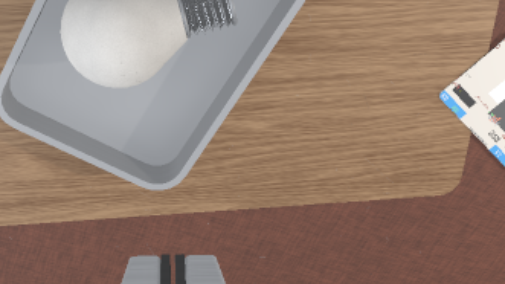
[request] Is the gripper's aim off the tray near (200, 74) by no more than 3cm? (Y/N)
[reply] N.
[request] Is the gripper's aim off the bulb near (136, 25) by no more than 4cm? (Y/N)
[reply] Y.
[request] you're the gripper. is the point at (488, 216) less than 16cm from your fingertips? (Y/N)
[reply] N.
[request] If we only count the gripper's forward direction, how far is the bulb near (136, 25) from the fingertips? Measure in centimetres. Just the number.
[reply] 17.1
